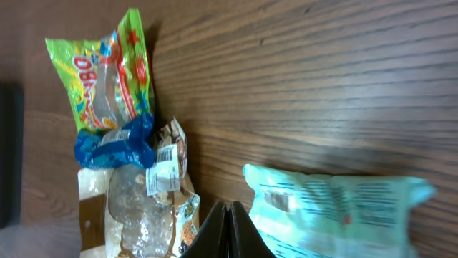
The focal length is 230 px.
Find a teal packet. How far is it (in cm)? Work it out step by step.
Location: (326, 216)
Endpoints: (251, 209), (408, 222)
Span in the image = √((408 − 251)² + (222 − 209)²) = 158 px
Actual span ≈ 10.2 cm
Depth = focal length × actual span ÷ span in the image = 230 × 10.2 ÷ 158 = 14.8 cm
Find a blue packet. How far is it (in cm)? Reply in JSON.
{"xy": [118, 149], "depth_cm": 25.0}
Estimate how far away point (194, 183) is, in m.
0.259
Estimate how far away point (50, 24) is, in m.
0.436
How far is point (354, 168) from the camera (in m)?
0.177
